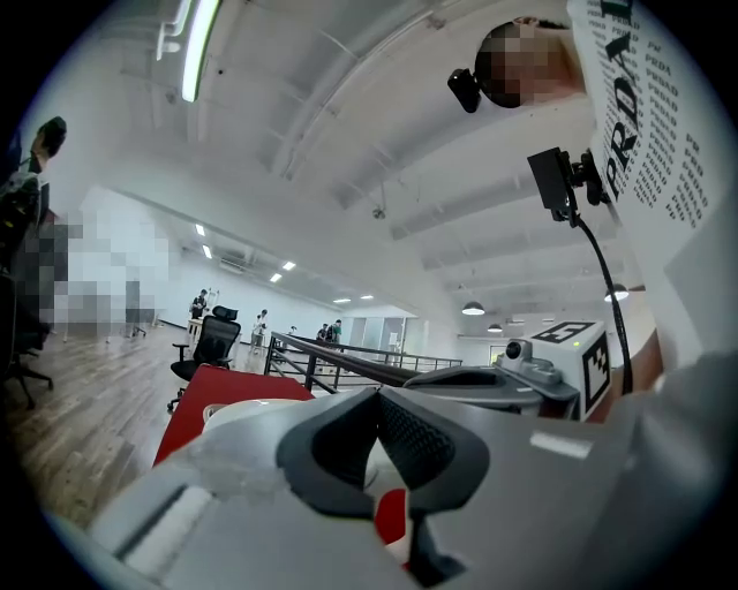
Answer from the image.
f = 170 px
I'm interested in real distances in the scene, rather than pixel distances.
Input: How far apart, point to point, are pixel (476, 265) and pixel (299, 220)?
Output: Roughly 4.14 meters.
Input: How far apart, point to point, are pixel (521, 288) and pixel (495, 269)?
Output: Roughly 1.25 meters.
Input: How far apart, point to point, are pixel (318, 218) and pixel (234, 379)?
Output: Roughly 2.70 meters.
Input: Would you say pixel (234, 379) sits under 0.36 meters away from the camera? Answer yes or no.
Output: No.
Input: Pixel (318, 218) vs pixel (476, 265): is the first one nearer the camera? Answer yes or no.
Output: Yes.
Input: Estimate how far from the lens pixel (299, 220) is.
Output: Roughly 2.48 meters.
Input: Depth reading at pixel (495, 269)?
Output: Roughly 3.92 meters.
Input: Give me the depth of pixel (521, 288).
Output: Roughly 4.12 meters.
